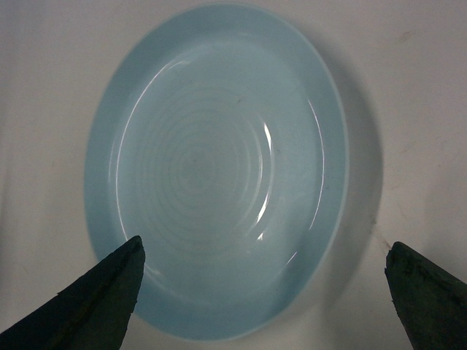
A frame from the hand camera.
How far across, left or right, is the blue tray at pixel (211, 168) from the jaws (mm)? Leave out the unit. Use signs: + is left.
26
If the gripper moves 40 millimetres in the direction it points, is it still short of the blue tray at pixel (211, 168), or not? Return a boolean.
True
